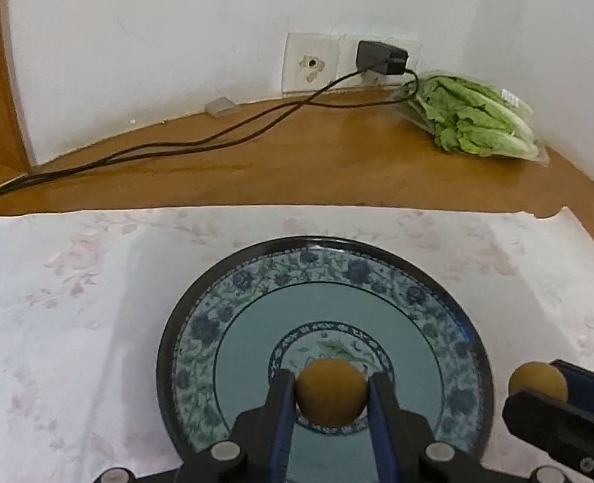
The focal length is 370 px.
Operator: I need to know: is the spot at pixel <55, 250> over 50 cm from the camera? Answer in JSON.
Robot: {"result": false}
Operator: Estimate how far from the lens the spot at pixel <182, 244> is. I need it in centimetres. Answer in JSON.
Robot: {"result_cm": 25.5}
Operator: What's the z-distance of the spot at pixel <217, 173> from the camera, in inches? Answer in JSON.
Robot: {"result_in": 13.1}
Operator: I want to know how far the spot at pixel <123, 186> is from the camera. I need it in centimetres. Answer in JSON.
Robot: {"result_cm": 31.0}
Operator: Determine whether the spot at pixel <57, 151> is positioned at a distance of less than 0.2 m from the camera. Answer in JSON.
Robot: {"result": false}
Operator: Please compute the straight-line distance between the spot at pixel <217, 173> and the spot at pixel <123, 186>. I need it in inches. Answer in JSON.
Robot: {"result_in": 3.5}
